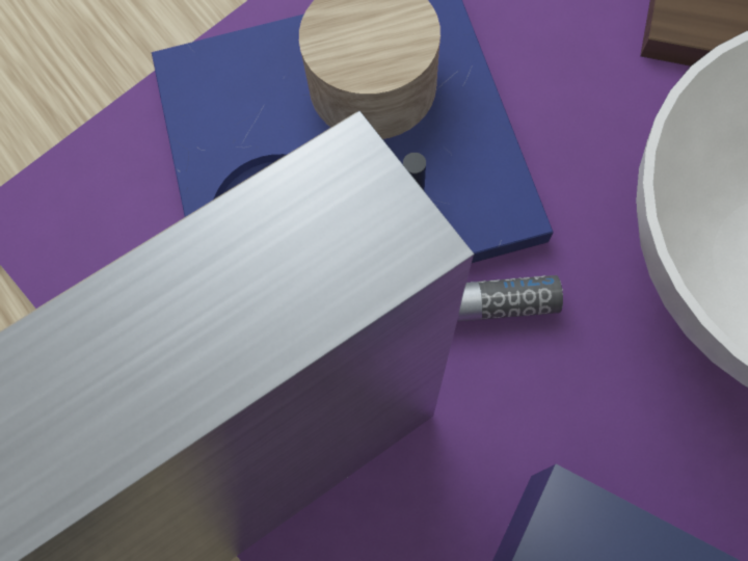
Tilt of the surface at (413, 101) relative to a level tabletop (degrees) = 90°
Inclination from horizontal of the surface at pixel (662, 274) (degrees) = 84°
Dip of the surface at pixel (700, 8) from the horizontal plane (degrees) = 0°
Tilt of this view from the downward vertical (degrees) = 20°
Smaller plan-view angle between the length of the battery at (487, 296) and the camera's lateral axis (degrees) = 4°
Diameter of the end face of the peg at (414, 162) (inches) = 0.3 inches
